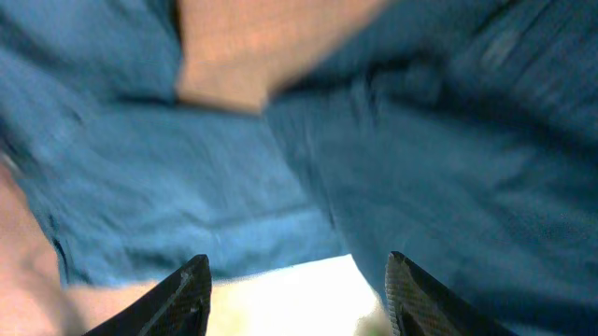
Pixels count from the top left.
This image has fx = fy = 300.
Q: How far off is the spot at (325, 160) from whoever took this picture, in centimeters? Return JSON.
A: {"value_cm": 30.3}
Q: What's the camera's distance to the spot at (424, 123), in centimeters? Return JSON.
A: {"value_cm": 25.5}
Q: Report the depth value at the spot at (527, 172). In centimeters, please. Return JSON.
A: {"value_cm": 23.6}
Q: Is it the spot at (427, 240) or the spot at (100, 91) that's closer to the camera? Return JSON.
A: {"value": "spot at (427, 240)"}
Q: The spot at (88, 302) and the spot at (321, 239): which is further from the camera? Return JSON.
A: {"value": "spot at (88, 302)"}
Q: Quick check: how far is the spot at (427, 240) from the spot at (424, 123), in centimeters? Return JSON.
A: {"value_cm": 11.3}
